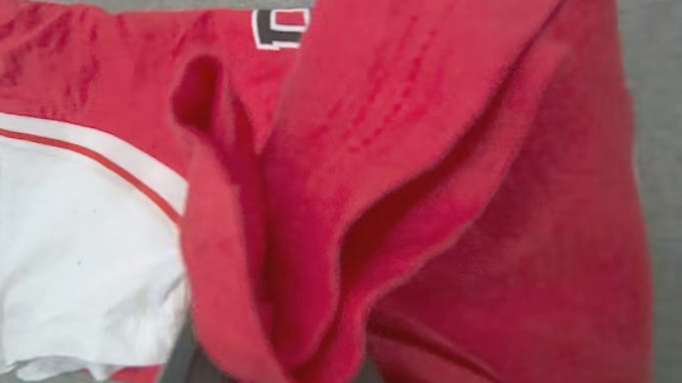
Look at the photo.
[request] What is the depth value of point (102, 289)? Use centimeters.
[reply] 19.6cm
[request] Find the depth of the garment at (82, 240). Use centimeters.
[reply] 20.3cm
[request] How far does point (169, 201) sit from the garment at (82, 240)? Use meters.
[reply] 0.050m
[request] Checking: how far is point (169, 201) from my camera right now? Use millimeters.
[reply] 192mm
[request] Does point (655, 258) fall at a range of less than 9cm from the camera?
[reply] no
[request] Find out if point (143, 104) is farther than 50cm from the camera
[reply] no
